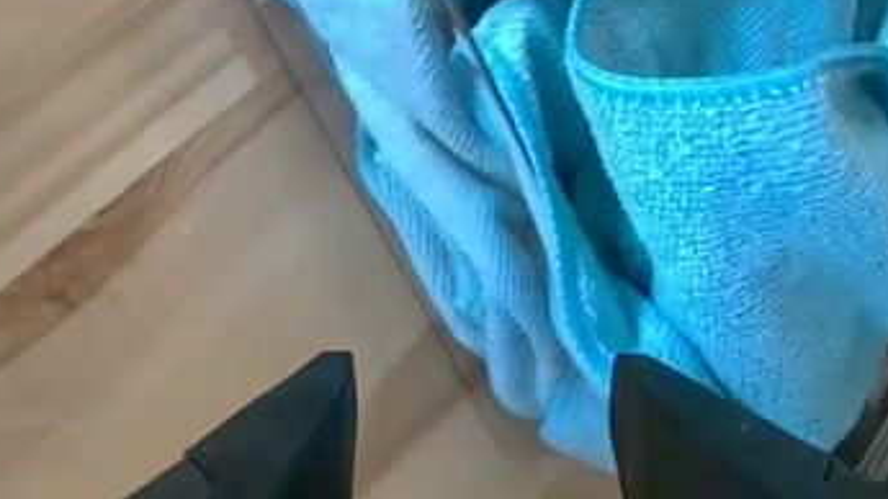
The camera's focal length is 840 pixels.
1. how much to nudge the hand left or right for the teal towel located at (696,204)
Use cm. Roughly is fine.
right 4
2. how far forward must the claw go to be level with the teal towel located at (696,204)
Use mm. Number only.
61
